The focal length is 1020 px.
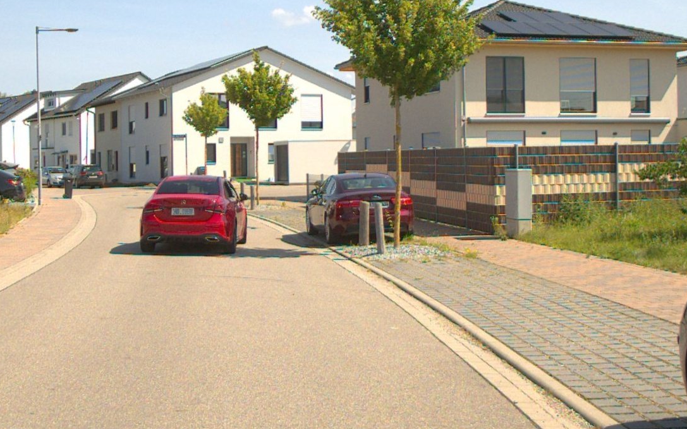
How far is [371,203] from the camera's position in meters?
21.1

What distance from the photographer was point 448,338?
32.5 feet

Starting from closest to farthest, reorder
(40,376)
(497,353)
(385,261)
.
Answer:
(40,376), (497,353), (385,261)

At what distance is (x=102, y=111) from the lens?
78.3 meters

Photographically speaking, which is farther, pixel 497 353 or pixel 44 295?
pixel 44 295

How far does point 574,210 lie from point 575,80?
19.4 metres

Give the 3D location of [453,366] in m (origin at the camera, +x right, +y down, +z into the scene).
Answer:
(0.87, 1.15, 8.32)

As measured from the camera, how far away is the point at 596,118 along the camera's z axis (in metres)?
41.2

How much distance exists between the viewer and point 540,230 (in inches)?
866

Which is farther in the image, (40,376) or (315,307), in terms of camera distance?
(315,307)

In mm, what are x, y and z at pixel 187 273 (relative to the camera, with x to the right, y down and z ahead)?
(-2348, 851, 15284)

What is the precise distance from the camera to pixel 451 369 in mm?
8270

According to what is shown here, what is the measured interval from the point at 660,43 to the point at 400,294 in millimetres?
31660

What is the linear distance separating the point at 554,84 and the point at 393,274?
27047 millimetres

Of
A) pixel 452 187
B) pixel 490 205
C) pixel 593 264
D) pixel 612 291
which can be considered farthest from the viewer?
pixel 452 187

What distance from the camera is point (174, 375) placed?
7730mm

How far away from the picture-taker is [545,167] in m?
22.7

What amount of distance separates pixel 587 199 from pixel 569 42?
1858cm

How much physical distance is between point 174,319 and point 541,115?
3195 cm

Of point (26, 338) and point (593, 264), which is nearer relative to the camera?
point (26, 338)

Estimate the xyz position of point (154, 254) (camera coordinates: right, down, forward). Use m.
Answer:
(-3.47, 0.70, 18.61)

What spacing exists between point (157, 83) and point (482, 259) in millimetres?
59349

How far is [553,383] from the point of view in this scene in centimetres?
763
